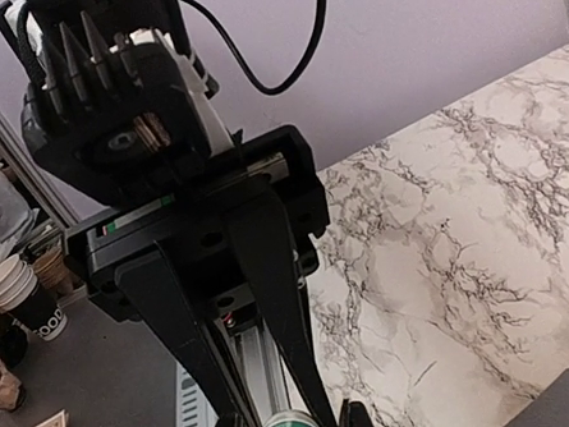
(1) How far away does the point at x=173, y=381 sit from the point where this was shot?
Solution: The distance from the camera to the point at x=173, y=381 is 472 millimeters.
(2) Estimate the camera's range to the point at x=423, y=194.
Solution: The distance from the camera to the point at x=423, y=194 is 528 millimeters.
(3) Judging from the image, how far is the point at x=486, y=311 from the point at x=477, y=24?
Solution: The distance of the point at x=486, y=311 from the point at x=477, y=24 is about 546 millimeters.
